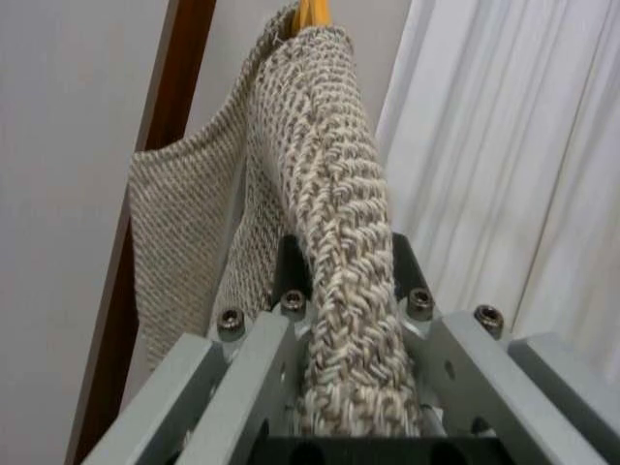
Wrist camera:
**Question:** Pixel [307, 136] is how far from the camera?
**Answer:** 12.5 cm.

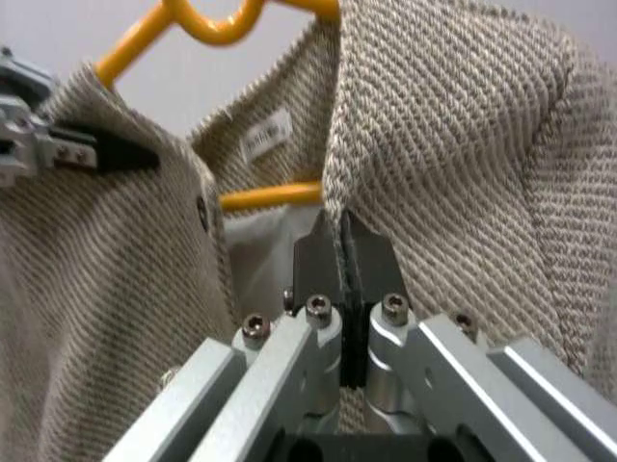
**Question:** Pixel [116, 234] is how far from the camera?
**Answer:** 19.7 cm.

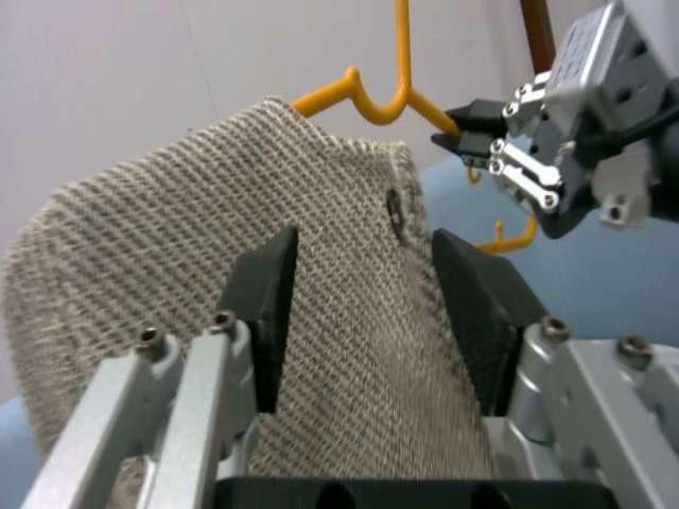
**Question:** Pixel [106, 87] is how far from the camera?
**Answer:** 61.3 cm.

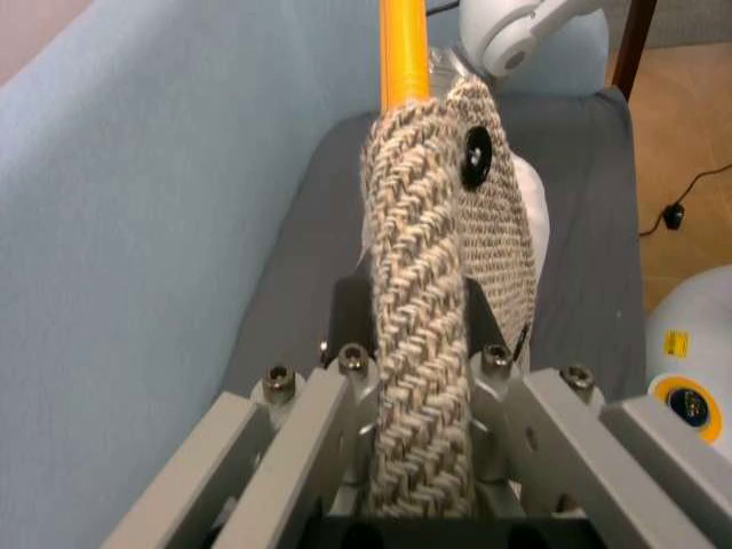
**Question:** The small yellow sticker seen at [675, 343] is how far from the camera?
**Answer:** 59.1 cm.

